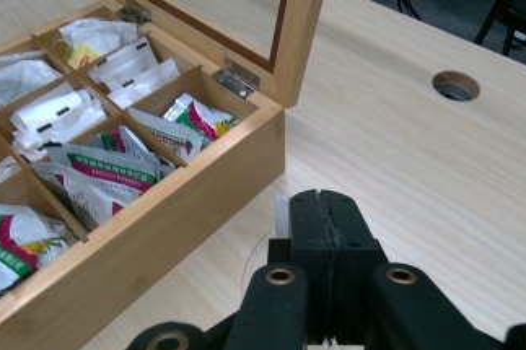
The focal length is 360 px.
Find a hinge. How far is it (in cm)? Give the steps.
Position in the image: (233, 77)
Edge pixels: (230, 90), (244, 68)
Apparent span = √((244 - 230)² + (90 - 68)²) = 26 px
Real span ≈ 1.9 cm
Depth = focal length · real span / apparent span = 360 · 1.9 / 26 = 26.3 cm
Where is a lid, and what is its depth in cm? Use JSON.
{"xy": [272, 52], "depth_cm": 24.0}
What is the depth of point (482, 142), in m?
0.331
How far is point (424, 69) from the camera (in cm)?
39.1
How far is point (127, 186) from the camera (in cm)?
22.7
